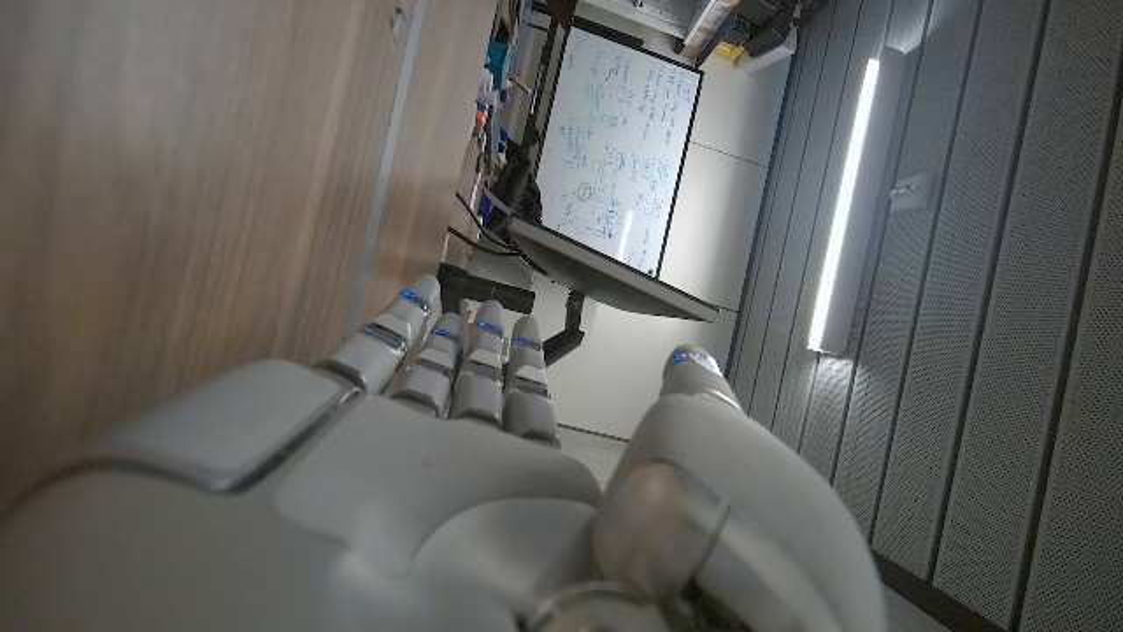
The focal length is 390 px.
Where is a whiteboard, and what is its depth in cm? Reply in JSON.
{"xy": [625, 93], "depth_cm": 206.4}
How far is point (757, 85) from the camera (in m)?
2.39
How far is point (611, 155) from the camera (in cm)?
206.5
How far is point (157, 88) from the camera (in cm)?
10.3
